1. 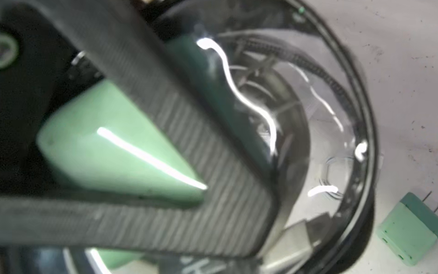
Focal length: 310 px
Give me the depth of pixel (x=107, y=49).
6.9 cm
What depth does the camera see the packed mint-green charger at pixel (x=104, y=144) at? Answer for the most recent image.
7.9 cm
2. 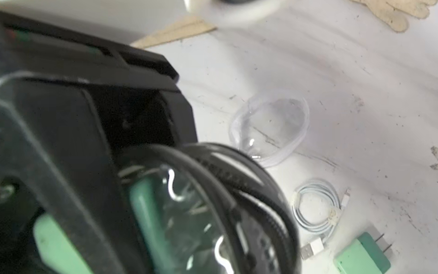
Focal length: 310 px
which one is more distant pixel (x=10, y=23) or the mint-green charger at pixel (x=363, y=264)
the mint-green charger at pixel (x=363, y=264)
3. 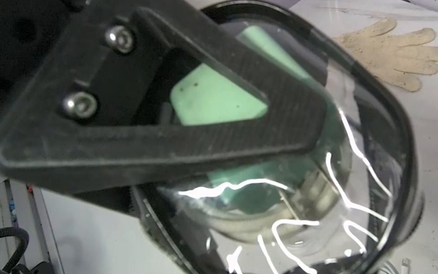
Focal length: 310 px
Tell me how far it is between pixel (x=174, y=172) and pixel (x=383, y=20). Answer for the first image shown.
36.3 cm
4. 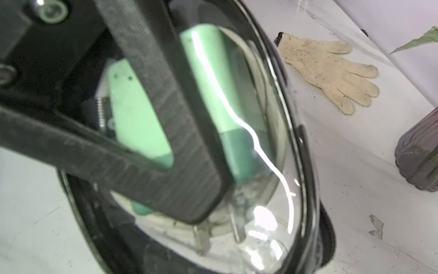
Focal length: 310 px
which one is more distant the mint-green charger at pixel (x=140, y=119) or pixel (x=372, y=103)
pixel (x=372, y=103)
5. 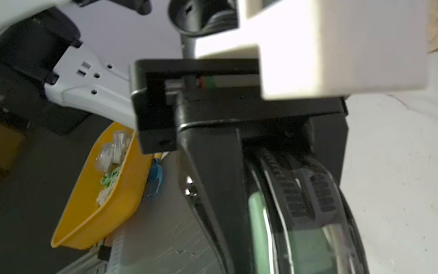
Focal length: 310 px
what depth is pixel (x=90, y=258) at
83.2 cm
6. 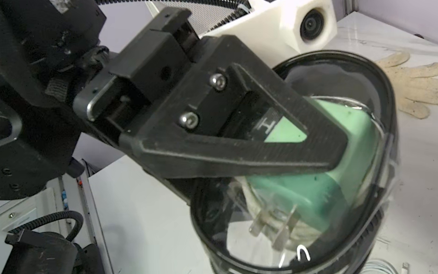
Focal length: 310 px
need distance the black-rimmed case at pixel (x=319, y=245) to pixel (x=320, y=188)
1.8 cm
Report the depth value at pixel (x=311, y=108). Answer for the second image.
39.5 cm
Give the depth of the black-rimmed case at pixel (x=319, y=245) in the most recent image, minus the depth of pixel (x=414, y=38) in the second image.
-29.7 cm
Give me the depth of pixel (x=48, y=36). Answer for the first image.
8.0 cm
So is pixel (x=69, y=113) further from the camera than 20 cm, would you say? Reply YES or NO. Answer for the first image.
NO
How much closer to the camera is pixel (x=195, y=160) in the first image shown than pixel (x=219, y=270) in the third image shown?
2.1 cm
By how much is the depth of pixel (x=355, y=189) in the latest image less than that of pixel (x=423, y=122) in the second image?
24.7 cm
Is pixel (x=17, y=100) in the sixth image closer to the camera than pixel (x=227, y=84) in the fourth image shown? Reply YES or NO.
NO
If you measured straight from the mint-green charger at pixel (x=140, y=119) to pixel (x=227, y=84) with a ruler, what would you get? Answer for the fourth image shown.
2.5 cm
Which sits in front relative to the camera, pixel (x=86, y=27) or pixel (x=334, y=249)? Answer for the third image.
pixel (x=334, y=249)
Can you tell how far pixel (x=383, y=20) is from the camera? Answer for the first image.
33.7 cm
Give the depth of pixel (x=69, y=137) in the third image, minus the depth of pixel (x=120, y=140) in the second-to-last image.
-86.5 cm
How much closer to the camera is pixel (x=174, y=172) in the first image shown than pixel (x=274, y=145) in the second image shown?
31.2 cm
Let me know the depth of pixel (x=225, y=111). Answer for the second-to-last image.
12.6 cm
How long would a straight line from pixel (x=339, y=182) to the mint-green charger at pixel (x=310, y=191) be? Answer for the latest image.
1.1 cm
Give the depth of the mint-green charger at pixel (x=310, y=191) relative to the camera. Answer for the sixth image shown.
10.7 cm
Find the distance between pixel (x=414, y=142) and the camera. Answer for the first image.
27.9 cm
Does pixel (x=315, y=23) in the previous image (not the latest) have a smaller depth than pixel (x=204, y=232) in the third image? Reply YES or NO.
YES
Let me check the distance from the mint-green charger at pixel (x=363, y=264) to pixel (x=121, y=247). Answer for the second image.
27.8 cm
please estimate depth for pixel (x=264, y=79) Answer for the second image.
42.6 cm
